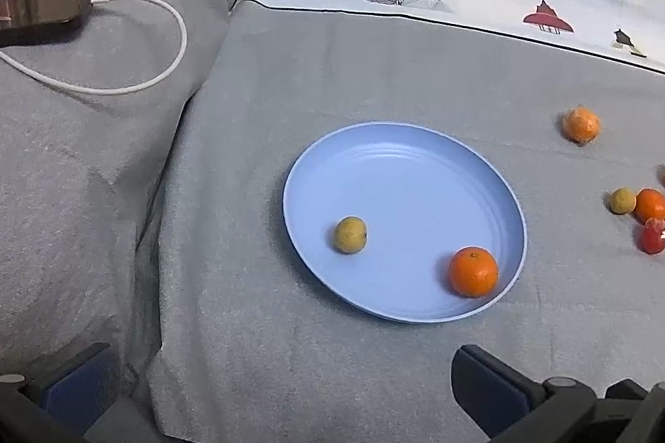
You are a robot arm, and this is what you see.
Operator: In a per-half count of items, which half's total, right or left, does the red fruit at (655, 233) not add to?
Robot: left
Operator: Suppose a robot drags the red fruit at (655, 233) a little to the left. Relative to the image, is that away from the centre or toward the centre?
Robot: toward the centre
